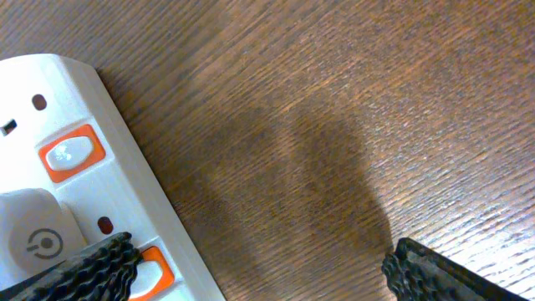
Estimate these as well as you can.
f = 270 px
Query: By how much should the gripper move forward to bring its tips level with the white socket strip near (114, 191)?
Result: Along the tool axis, the white socket strip near (114, 191) sits beyond the tool tip by 1.3 cm.
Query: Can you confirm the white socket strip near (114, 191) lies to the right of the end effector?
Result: No.
